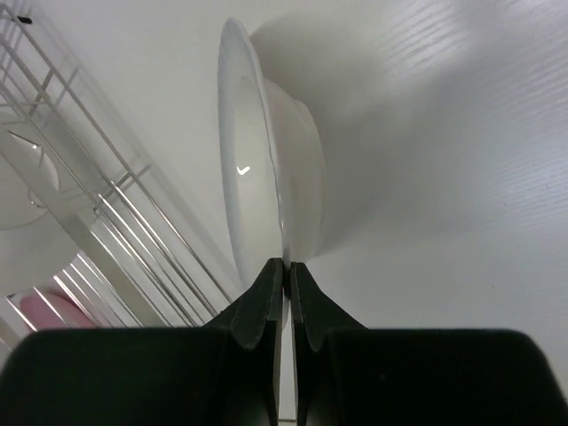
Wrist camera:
How far does the surface at (65, 313) lie from the point of view of this shot? (in cm) -> roughly 57.9cm
The surface at (298, 25) is how far from the surface at (132, 286)? (in cm) -> roughly 22.0cm
In three-dimensional space, how far apart are the surface at (65, 313) and the surface at (88, 149)? (in cm) -> roughly 35.9cm
Tell me the distance from the viewpoint to the surface at (434, 145). (in cm) -> roughly 22.0cm
depth check: the surface at (298, 25) vs the surface at (437, 288), which is farther -> the surface at (437, 288)
How far do you reckon the surface at (437, 288) is from the surface at (434, 145)? (in cm) -> roughly 11.2cm
Depth comparison between the surface at (132, 286) and the surface at (88, 149): which is farther? -> the surface at (88, 149)
